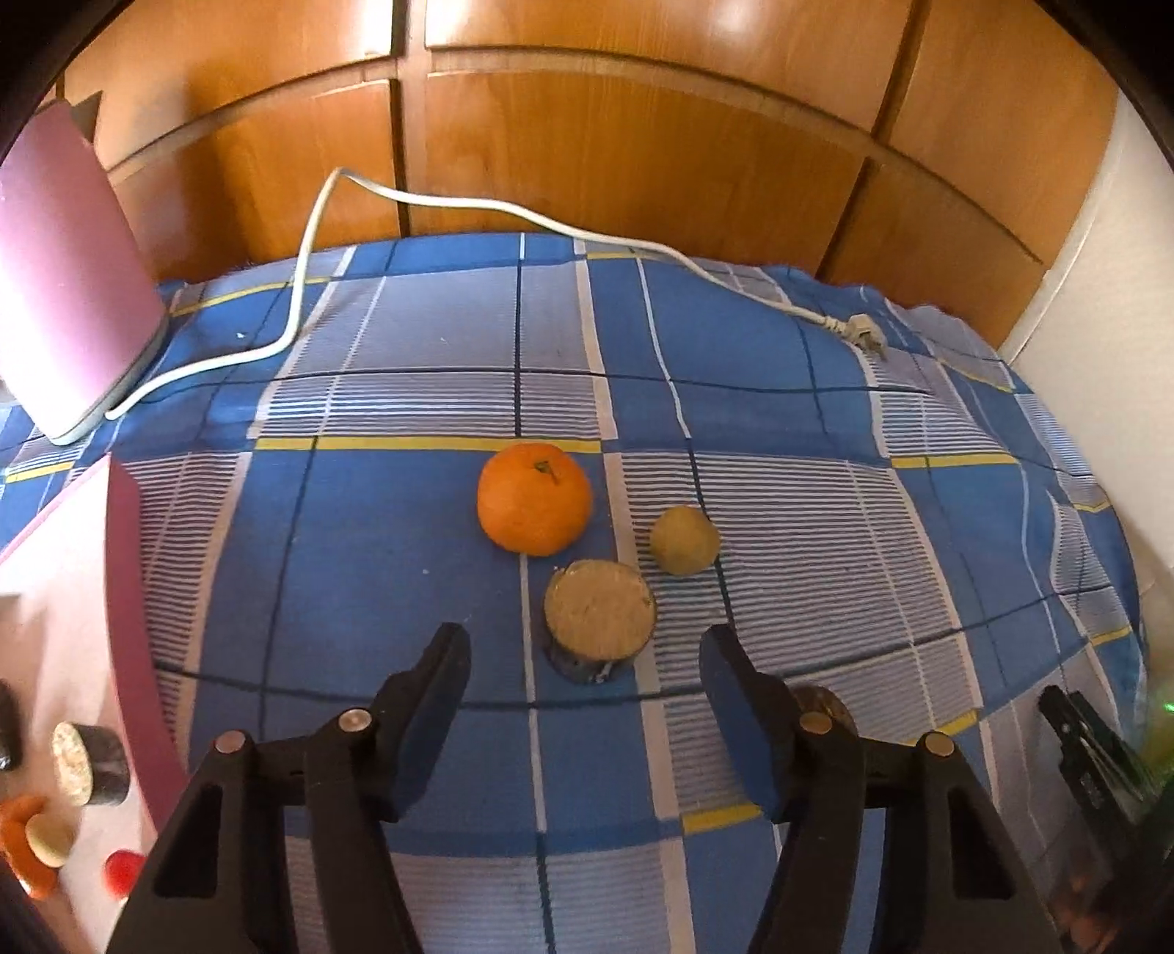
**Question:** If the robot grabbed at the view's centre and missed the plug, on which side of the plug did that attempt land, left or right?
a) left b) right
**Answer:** a

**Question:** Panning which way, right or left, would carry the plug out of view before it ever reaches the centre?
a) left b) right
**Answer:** a

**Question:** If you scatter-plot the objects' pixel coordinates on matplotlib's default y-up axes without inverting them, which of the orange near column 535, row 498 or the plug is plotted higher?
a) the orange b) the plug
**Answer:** a

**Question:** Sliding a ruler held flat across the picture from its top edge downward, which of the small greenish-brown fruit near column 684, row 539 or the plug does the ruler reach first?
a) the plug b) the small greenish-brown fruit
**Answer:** a

